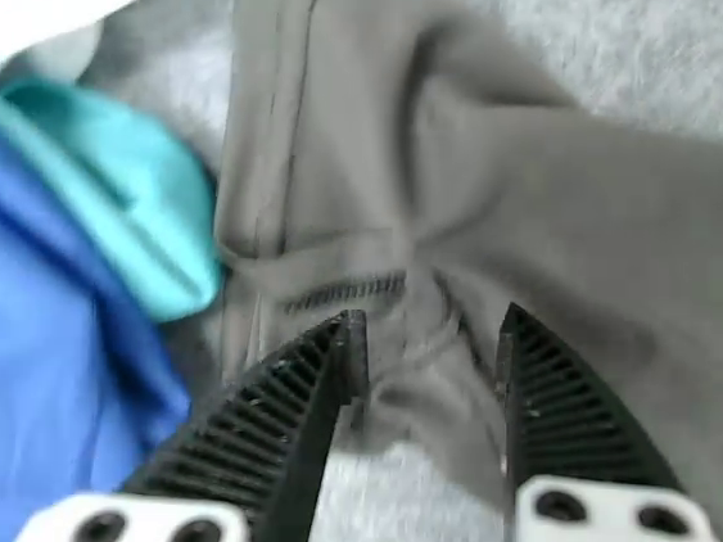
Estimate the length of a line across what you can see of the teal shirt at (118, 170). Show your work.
True size ~ 6.3 cm
Edges: (42, 78), (218, 289)
Apparent size = sqrt((218 - 42)**2 + (289 - 78)**2) = 275 px
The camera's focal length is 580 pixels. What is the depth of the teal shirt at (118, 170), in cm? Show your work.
Depth = focal length * true size / apparent size = 580 * 6.3 / 275 = 13.3 cm
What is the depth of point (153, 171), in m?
0.137
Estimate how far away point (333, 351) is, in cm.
11.5
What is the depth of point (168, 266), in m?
0.141
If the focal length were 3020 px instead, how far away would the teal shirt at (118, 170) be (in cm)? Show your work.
Depth = focal length * true size / apparent size = 3020 * 6.3 / 275 = 69.2 cm
